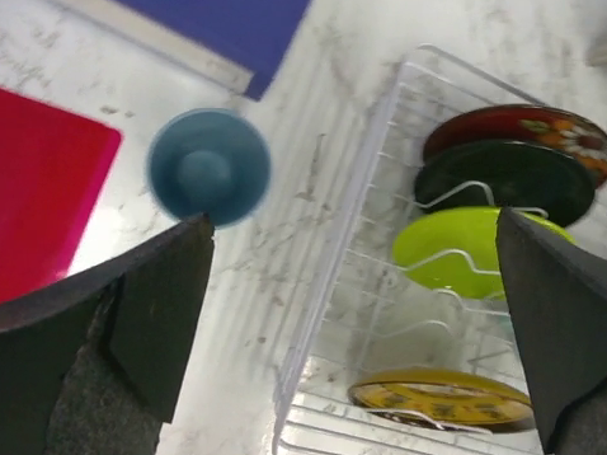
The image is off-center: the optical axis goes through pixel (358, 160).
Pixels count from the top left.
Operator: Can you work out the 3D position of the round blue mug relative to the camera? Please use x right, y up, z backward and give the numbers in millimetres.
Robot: (-125, 2, -414)
